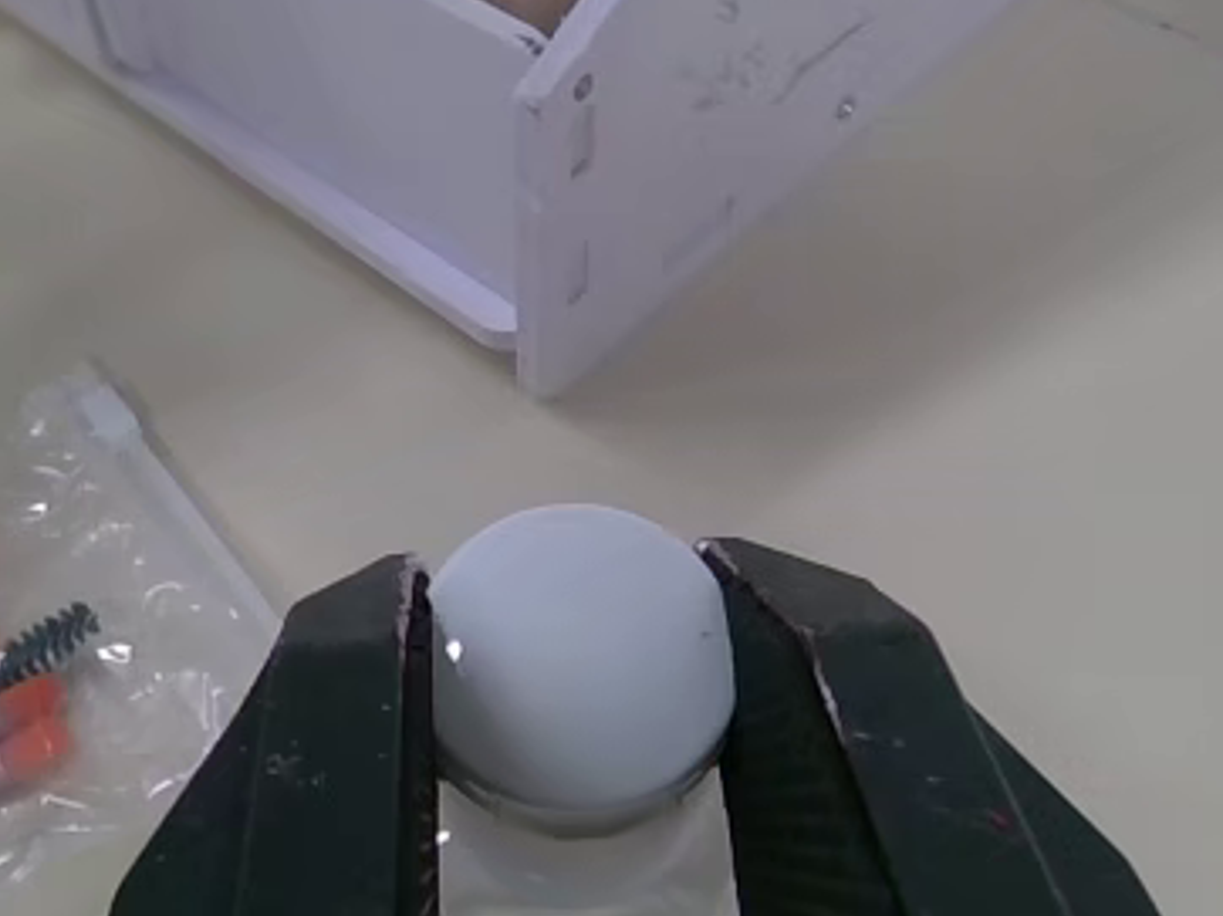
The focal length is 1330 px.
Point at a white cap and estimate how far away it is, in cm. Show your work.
Location: (586, 643)
Endpoints: (575, 510), (592, 817)
Size in pixels = √((592 − 575)² + (817 − 510)²) = 307 px
True size ≈ 2.0 cm
Distance from the camera = focal length × true size / size in pixels = 1330 × 2.0 / 307 = 8.7 cm
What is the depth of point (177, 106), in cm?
26.9
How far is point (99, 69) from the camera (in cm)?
28.0
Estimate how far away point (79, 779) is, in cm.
20.0
